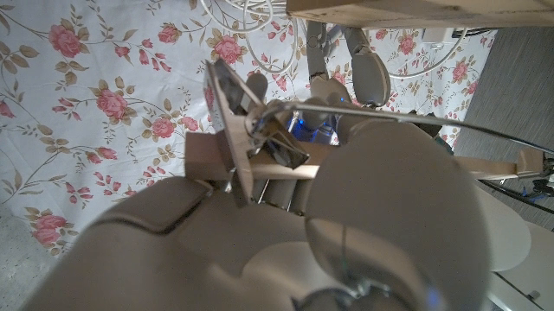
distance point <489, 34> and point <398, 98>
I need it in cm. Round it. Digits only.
42

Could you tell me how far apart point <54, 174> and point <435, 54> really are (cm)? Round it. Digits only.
122

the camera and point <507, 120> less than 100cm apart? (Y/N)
N

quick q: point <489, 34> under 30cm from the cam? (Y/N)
N

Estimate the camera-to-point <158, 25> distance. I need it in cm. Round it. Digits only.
41

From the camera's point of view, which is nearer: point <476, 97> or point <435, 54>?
point <435, 54>

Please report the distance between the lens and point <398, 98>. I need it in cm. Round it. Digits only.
71

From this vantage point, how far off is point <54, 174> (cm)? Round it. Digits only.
46

